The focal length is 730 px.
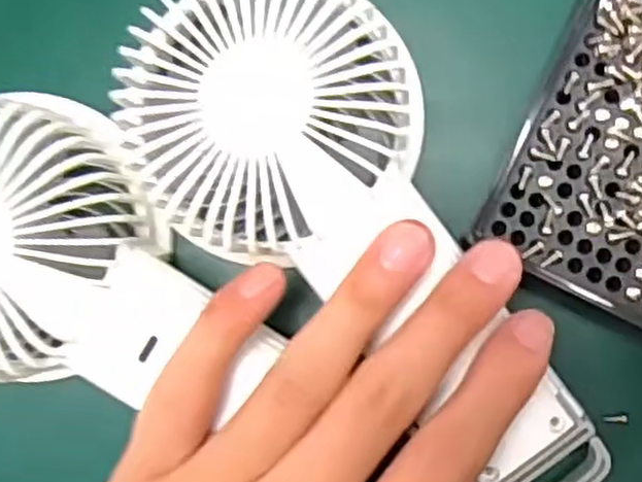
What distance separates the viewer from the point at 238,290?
197 mm

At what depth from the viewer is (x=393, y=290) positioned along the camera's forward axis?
186mm

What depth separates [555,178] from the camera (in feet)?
0.68

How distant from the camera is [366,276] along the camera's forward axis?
0.609 feet

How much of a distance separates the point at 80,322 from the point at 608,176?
155 mm

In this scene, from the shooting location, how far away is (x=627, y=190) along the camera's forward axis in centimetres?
20.4

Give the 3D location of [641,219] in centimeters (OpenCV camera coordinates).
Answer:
(9.2, -0.6, 20.3)

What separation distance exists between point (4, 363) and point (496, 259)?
0.14 metres

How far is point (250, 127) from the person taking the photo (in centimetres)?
19.0

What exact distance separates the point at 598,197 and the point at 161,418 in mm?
136

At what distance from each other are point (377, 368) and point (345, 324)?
14 millimetres

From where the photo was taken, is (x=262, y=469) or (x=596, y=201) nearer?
(x=262, y=469)

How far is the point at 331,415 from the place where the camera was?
0.600 ft

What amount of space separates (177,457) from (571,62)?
0.15 meters

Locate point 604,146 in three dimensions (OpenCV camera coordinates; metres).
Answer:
(0.082, -0.027, 0.206)

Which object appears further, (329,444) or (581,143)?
(581,143)

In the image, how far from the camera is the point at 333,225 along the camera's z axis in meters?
0.20

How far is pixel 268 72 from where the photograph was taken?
18.9 centimetres

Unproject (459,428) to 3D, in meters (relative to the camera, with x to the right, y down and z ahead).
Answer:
(0.034, 0.047, 0.178)

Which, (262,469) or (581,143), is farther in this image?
(581,143)

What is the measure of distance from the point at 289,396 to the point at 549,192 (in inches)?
3.73
